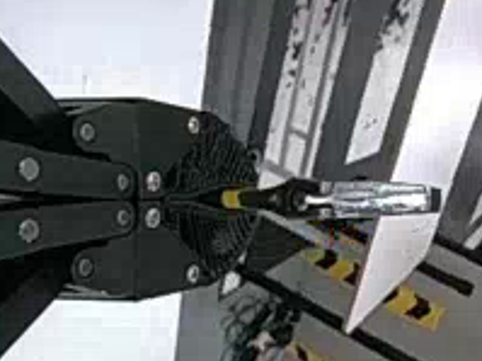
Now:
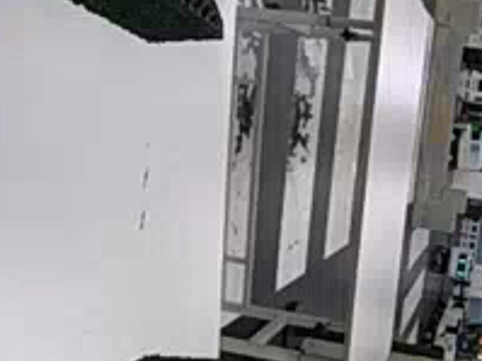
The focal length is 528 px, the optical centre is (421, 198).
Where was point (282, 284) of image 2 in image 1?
[352, 159]
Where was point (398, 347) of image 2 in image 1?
[447, 244]
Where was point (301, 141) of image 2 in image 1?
[398, 19]
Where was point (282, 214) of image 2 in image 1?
[364, 91]
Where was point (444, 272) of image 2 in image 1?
out of view
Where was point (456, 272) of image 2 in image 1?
out of view
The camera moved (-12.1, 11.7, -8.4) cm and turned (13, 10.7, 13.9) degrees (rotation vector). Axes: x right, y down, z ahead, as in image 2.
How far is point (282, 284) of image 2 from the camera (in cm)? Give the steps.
In image 1: (352, 159)
Lens distortion: small
With the camera's turn undone = (352, 159) rotated by (-13, -10.7, -13.9) degrees = (254, 311)
Shift in x = 254 − 282 = -28 px
Pixels from centre = 254 − 421 = -167 px
Depth = (focal length × move right − pixels from centre × move ahead) ÷ shift = (528 × (-12.1) − (-167) × (-8.4)) ÷ (-28) = (-6388.8 − 1402.8) ÷ (-28) = -7791.6 ÷ (-28) = 278.3 cm
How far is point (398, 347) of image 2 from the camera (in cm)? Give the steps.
In image 1: (447, 244)
Lens distortion: small
With the camera's turn undone = (447, 244) rotated by (-13, -10.7, -13.9) degrees = (373, 373)
Shift in y = 373 − 347 = 26 px
Pixels from centre = 373 − 198 = 175 px
Depth = (focal length × move down − pixels from centre × move ahead) ÷ shift = (528 × 11.7 − 175 × (-8.4)) ÷ 26 = (6177.6 − (-1470)) ÷ 26 = 7647.6 ÷ 26 = 294.1 cm
